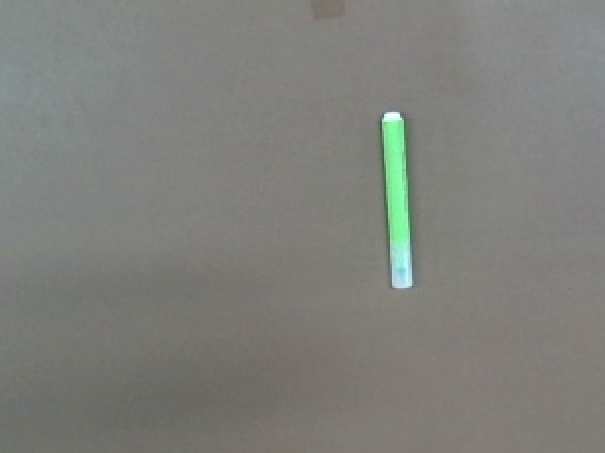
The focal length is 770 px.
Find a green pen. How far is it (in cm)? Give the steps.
Pixel: (393, 125)
Edges: (392, 112), (401, 286)
Apparent span = sqrt((401 - 392)^2 + (286 - 112)^2) = 174 px
Physical span ≈ 13.2 cm
Depth = focal length * physical span / apparent span = 770 * 13.2 / 174 = 58.4 cm
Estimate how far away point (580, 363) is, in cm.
59.7
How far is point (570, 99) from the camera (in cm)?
57.0
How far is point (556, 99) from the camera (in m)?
0.570
